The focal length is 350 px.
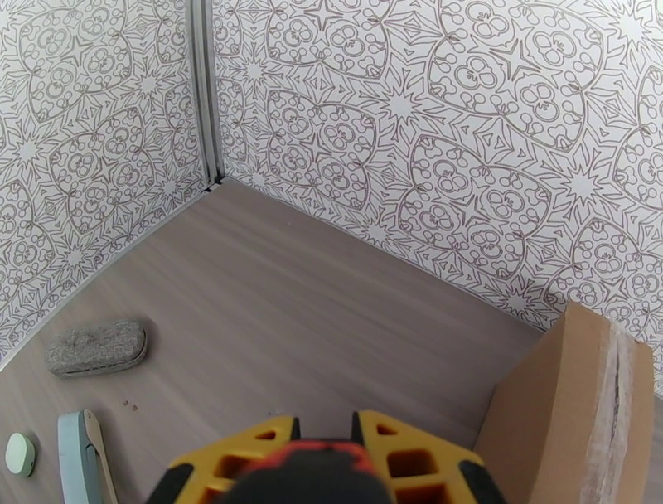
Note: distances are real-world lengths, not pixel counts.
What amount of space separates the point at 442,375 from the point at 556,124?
1.044ft

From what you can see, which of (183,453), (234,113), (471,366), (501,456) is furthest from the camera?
(234,113)

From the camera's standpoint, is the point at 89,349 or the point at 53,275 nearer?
the point at 89,349

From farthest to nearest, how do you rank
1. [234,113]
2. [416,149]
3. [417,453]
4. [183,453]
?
[234,113]
[416,149]
[183,453]
[417,453]

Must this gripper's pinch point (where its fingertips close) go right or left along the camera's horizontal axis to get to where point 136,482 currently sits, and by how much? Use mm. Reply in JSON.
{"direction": "left", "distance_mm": 203}

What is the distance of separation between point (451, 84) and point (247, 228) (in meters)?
0.364

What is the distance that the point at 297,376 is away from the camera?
0.369 metres

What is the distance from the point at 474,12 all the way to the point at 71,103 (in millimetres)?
523

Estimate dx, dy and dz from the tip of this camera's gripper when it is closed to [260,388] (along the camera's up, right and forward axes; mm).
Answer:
(-99, -76, 267)

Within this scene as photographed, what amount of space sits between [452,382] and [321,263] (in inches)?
9.52

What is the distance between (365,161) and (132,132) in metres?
0.374

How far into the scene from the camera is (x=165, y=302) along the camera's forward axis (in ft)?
1.395

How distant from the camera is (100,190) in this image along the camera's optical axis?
18.16 inches

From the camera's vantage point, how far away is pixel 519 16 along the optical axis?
0.247 m

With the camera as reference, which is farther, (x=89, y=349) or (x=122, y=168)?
(x=122, y=168)

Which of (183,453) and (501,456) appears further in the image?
(183,453)

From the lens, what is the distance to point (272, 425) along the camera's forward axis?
7.8cm

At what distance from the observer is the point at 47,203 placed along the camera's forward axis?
37.9cm

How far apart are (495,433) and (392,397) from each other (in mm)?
126

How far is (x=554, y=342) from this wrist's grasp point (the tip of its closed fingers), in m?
0.246

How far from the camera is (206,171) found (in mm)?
650

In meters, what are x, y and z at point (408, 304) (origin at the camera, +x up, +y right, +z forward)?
(-0.067, 0.107, 0.449)

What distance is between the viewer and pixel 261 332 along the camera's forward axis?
40.8 cm

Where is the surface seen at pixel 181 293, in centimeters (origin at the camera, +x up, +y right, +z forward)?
(-5.3, -19.8, 43.9)

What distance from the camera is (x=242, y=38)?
451 mm

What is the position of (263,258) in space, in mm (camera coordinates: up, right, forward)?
(-7, -92, 493)

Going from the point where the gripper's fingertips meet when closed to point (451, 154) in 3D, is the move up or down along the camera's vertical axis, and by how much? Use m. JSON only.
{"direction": "up", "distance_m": 0.170}
